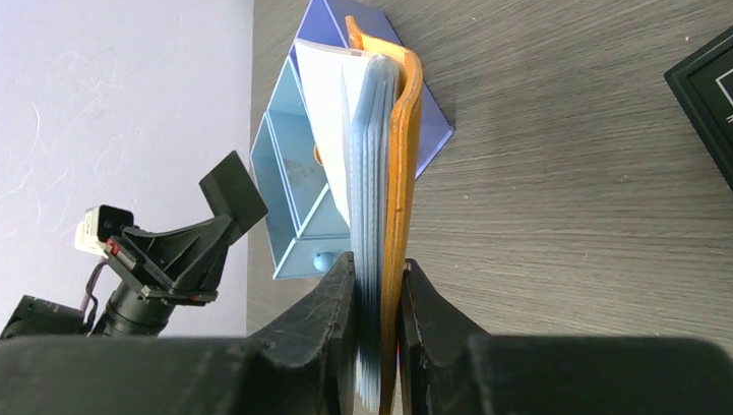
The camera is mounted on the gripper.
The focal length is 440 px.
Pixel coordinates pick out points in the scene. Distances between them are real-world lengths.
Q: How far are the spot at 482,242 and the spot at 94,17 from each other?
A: 28.2in
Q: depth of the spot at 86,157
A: 27.6in
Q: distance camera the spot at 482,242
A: 12.3in
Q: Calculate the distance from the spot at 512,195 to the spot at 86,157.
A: 26.6in
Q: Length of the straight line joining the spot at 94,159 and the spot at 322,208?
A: 20.5in
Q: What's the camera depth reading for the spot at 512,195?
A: 11.4in
